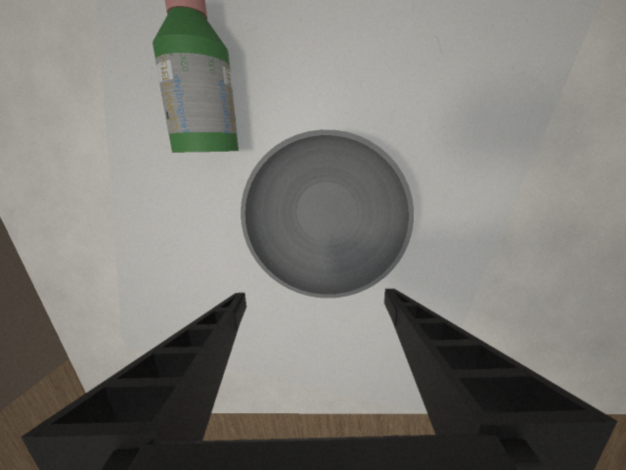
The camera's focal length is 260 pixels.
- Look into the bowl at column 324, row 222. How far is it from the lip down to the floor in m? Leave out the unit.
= 0.040
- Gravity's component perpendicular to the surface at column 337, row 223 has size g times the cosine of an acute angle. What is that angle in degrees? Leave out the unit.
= 0
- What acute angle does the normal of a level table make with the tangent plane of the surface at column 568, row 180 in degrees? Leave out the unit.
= 90
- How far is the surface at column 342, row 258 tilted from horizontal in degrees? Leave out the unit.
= 27
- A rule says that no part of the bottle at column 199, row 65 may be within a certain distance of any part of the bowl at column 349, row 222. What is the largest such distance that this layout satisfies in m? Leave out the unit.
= 0.025
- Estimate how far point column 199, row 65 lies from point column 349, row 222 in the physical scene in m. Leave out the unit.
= 0.188
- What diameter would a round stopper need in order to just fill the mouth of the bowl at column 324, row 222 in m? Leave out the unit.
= 0.148
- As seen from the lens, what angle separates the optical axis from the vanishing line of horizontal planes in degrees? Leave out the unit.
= 71
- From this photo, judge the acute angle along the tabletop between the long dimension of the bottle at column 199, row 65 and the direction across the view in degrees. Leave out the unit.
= 89
